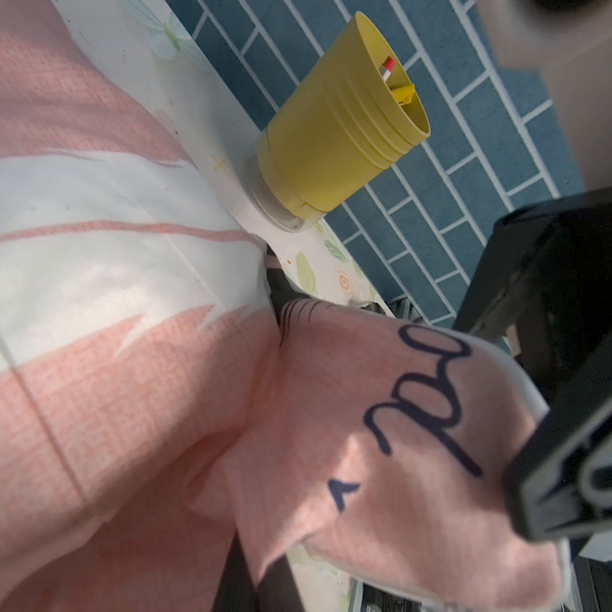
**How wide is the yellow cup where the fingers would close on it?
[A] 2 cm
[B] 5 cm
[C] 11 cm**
C

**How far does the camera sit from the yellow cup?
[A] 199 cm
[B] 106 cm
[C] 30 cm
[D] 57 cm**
C

